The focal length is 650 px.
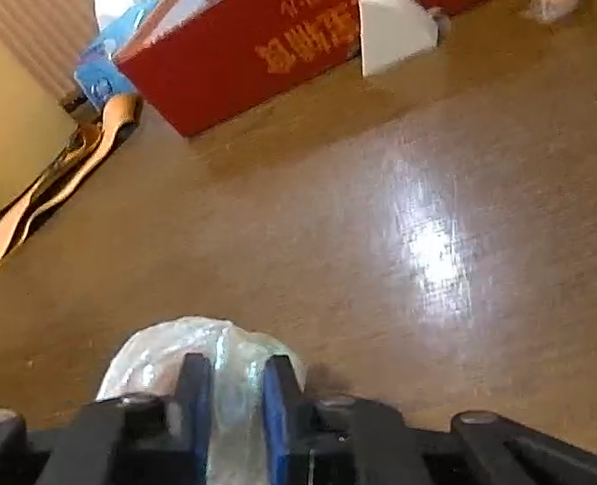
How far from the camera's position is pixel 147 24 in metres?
0.41

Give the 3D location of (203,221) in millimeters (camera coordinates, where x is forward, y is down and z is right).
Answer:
(315, -10, -46)

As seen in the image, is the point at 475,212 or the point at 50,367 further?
the point at 50,367

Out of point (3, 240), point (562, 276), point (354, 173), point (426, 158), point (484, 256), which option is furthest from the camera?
point (3, 240)

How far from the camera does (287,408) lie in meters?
0.11

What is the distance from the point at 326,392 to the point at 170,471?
0.10m

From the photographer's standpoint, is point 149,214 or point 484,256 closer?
point 484,256

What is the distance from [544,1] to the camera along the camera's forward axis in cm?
25.0

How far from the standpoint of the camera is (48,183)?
521 mm

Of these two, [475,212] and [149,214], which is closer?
[475,212]

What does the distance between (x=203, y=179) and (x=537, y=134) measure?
194 mm

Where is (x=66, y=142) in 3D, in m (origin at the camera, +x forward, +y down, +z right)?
(0.606, -0.098, -0.227)

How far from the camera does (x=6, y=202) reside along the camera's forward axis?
589mm

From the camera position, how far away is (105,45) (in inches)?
22.30

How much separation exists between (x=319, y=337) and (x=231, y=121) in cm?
21.3

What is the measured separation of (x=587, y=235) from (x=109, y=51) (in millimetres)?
504

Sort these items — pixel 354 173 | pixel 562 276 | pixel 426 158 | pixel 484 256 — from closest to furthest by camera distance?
pixel 562 276 < pixel 484 256 < pixel 426 158 < pixel 354 173

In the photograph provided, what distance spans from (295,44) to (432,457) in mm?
292

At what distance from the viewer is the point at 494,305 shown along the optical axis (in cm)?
17.4

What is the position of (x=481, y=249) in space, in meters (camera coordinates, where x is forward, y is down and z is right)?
(0.191, 0.002, 0.055)

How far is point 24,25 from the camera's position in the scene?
2.182 feet

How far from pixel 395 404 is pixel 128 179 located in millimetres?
305

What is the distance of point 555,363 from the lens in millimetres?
148
